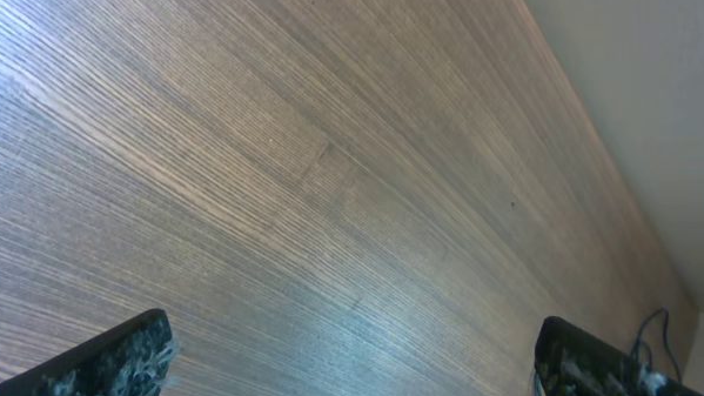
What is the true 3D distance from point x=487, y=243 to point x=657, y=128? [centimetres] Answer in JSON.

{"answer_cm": 29.2}

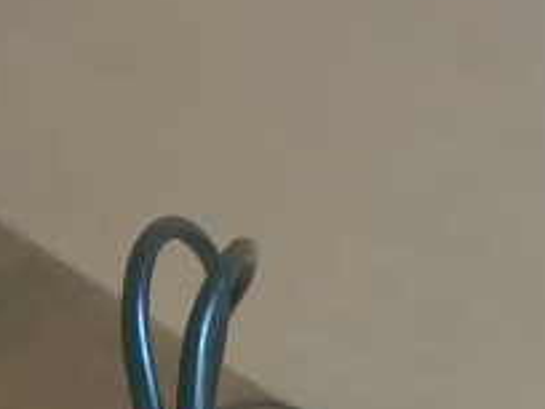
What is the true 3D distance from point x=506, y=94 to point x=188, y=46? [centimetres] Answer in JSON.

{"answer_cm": 17.9}

